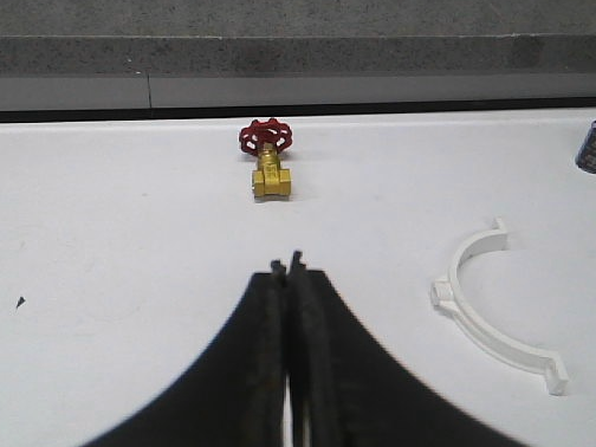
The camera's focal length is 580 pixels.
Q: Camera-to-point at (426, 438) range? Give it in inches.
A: approx. 2.6 inches
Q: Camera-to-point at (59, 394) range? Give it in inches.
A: approx. 15.2 inches
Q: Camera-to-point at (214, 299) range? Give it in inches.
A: approx. 17.7 inches
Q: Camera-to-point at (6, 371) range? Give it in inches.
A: approx. 15.6 inches
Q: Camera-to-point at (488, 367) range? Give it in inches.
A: approx. 16.7 inches
